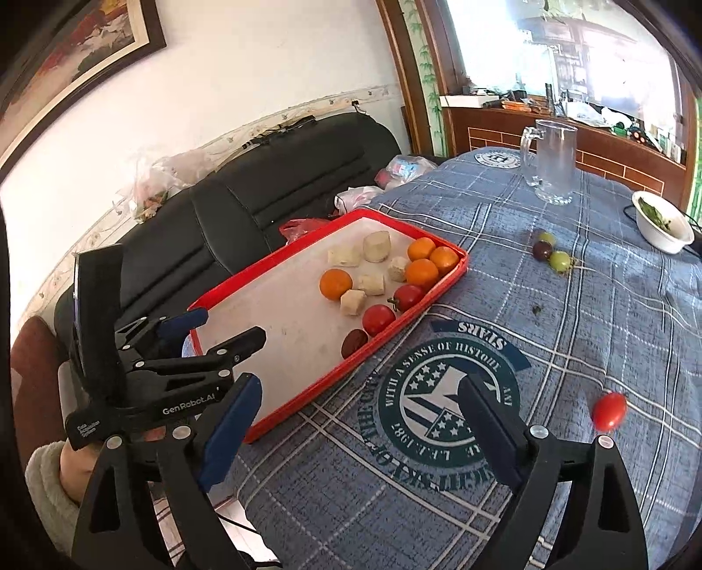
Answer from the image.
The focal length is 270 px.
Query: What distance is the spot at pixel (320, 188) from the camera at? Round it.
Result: 107 cm
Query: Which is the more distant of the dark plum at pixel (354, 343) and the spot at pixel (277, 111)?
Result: the spot at pixel (277, 111)
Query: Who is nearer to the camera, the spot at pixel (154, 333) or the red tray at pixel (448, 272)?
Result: the spot at pixel (154, 333)
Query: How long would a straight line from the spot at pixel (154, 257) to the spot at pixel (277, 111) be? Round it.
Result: 88 cm
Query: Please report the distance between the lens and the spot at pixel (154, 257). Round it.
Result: 78 cm
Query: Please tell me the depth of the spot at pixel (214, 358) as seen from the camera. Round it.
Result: 15 cm
